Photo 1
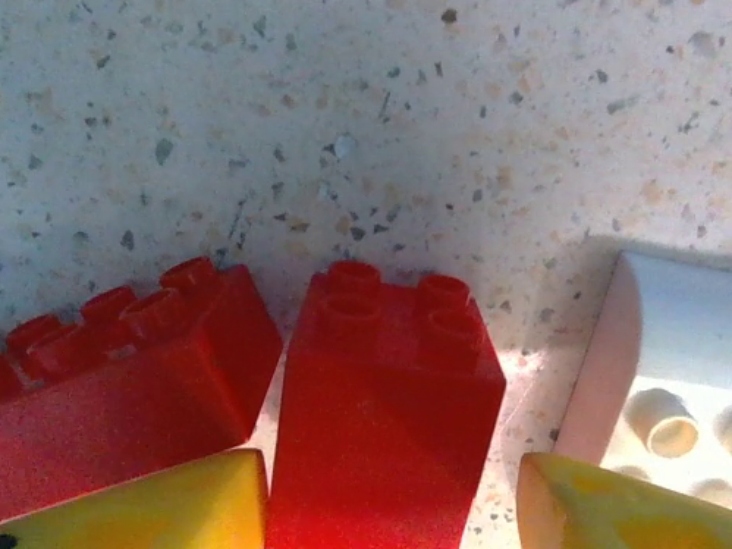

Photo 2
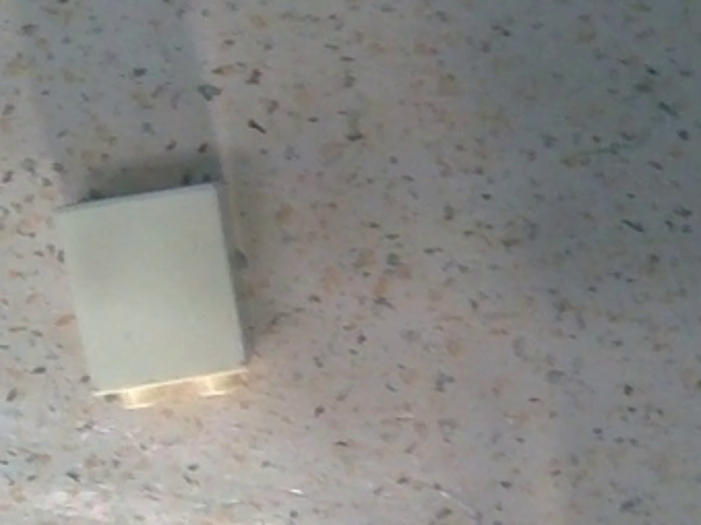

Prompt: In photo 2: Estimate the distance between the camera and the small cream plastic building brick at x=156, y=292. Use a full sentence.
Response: The distance between the lens and the small cream plastic building brick at x=156, y=292 is 160 mm.

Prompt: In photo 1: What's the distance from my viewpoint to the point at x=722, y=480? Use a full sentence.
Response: The range from the camera to the point at x=722, y=480 is 99 mm.

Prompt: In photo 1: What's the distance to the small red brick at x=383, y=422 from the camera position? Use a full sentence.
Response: The range from the camera to the small red brick at x=383, y=422 is 82 mm.

